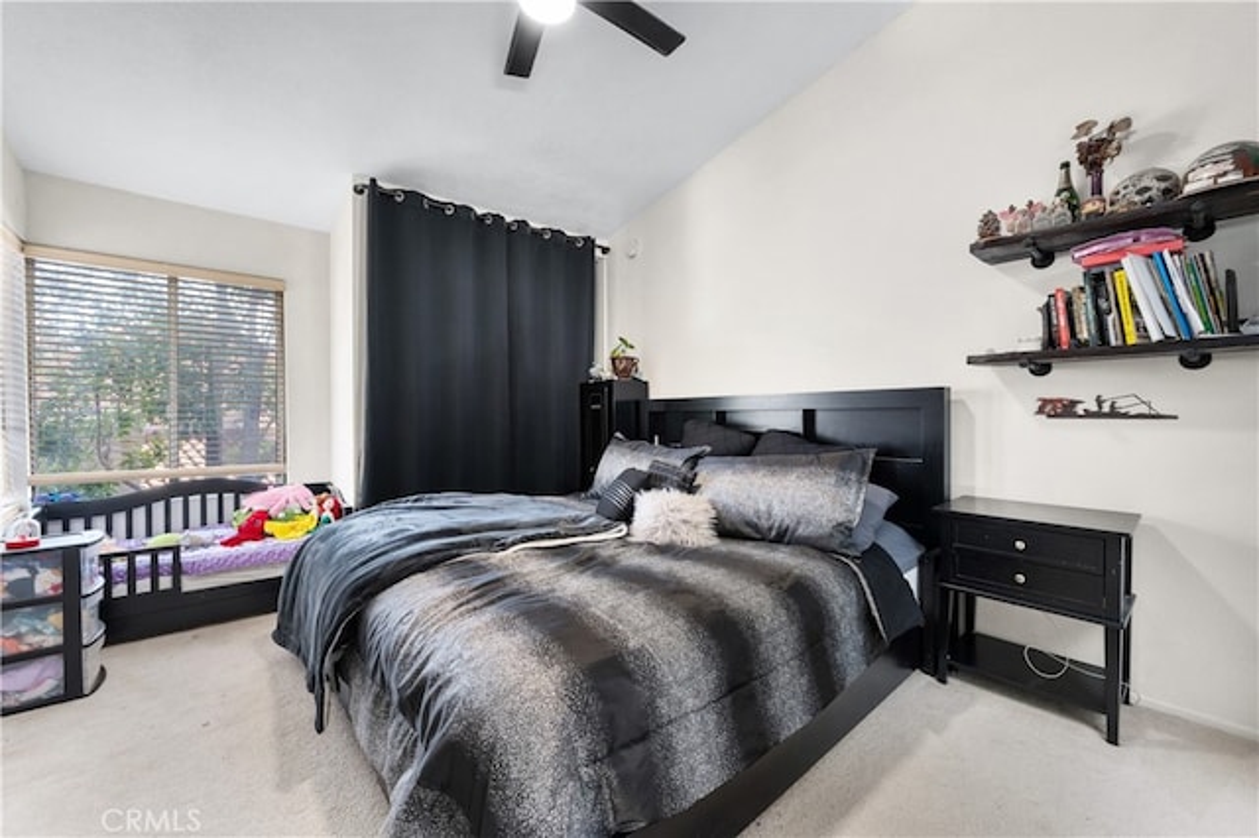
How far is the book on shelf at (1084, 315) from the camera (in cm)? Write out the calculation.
Endpoints: (1079, 285), (1088, 346)
True size ≈ 22.1 cm
Apparent size = √((1088 − 1079)² + (346 − 285)²) = 62 px
Focal length ≈ 510 px
Depth = focal length × true size / apparent size = 510 × 22.1 / 62 = 181.8 cm
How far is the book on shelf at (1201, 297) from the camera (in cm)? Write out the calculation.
Endpoints: (1191, 252), (1220, 333)
True size ≈ 27.0 cm
Apparent size = √((1220 − 1191)² + (333 − 252)²) = 86 px
Depth = focal length × true size / apparent size = 510 × 27.0 / 86 = 160.1 cm
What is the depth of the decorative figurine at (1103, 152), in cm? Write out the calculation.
Endpoints: (1092, 119), (1099, 213)
True size ≈ 34.1 cm
Apparent size = √((1099 − 1092)² + (213 − 119)²) = 94 px
Depth = focal length × true size / apparent size = 510 × 34.1 / 94 = 185.0 cm
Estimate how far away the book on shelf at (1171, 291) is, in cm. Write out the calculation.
Endpoints: (1154, 253), (1187, 339)
True size ≈ 29.9 cm
Apparent size = √((1187 − 1154)² + (339 − 253)²) = 92 px
Depth = focal length × true size / apparent size = 510 × 29.9 / 92 = 165.8 cm
